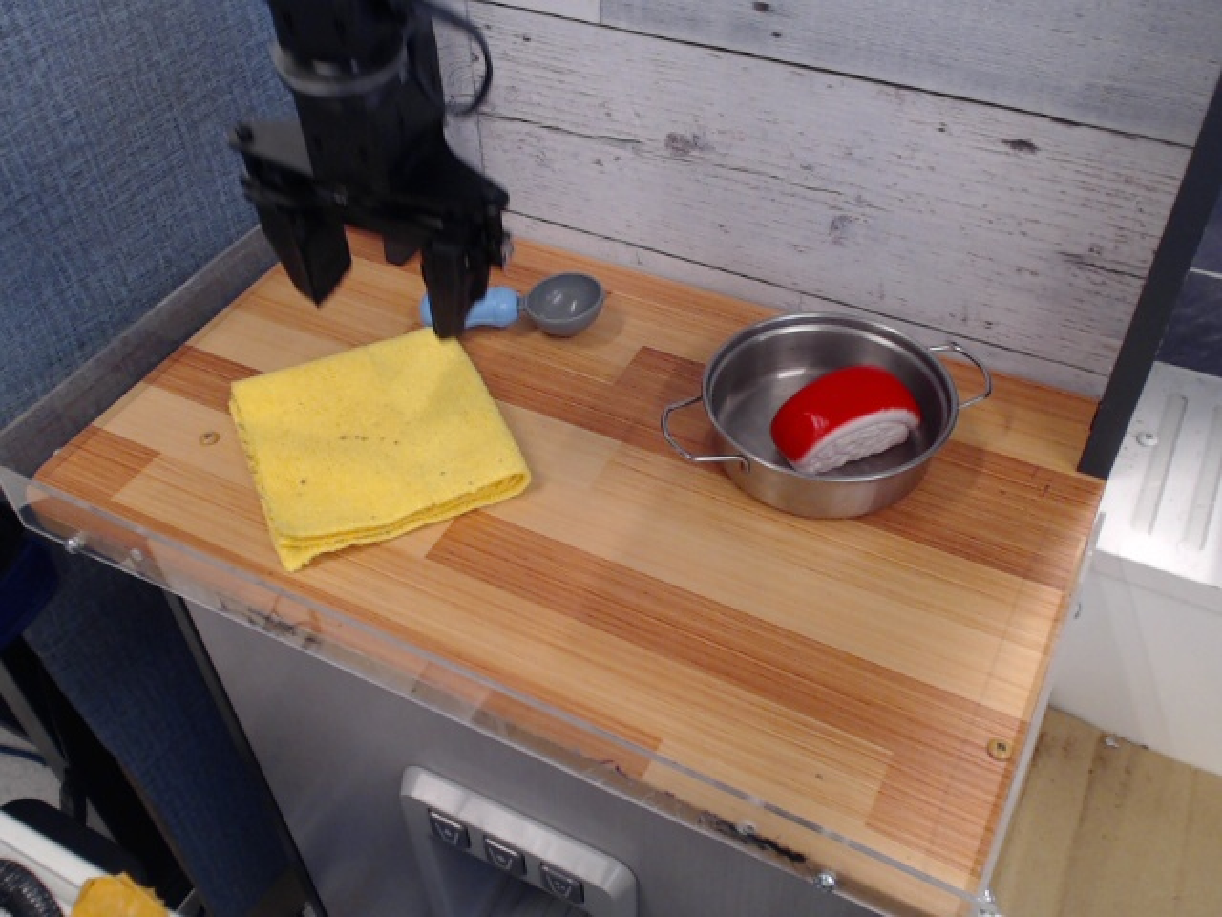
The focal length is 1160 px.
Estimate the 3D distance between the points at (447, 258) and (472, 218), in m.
0.016
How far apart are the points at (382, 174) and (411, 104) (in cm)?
2.5
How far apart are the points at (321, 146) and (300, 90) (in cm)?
3.0
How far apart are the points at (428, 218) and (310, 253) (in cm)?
5.4
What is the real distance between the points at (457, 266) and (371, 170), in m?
0.042
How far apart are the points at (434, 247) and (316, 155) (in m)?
0.048
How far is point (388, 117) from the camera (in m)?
0.366
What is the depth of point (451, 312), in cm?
41.5
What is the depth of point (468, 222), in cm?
39.2
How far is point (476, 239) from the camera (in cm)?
39.7
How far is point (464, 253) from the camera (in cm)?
39.1
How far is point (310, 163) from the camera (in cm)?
39.3
